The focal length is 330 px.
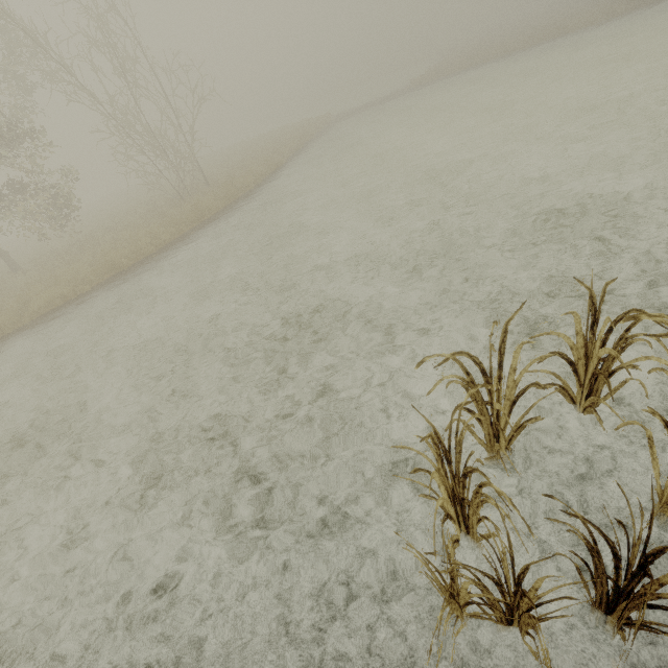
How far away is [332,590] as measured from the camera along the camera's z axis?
284cm

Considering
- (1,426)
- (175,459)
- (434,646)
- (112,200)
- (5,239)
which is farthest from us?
(5,239)

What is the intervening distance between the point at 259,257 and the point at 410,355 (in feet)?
20.9

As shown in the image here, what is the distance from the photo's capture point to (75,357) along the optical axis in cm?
831

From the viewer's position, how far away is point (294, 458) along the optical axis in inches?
157

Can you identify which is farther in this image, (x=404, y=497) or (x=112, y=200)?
(x=112, y=200)

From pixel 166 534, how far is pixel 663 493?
456cm

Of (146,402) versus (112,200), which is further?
(112,200)

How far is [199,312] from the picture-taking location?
7992 millimetres

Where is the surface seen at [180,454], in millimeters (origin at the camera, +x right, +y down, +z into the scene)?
(-2137, 1674, 4637)

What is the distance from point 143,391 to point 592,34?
3102 cm

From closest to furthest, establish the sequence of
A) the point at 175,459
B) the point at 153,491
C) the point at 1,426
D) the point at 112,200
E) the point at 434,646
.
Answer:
the point at 434,646 < the point at 153,491 < the point at 175,459 < the point at 1,426 < the point at 112,200

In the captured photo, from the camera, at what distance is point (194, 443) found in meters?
4.72

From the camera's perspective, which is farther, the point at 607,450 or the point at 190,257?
the point at 190,257

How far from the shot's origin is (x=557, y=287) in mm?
4766

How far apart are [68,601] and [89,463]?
203 centimetres

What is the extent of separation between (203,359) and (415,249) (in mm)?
4804

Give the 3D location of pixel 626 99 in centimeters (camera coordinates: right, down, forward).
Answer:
(880, -704, 1004)

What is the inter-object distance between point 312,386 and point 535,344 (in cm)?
296

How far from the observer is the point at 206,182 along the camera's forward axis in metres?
20.9

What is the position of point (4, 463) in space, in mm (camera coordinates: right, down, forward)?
(-5754, 2271, 5836)

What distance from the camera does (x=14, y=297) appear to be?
45.6 feet
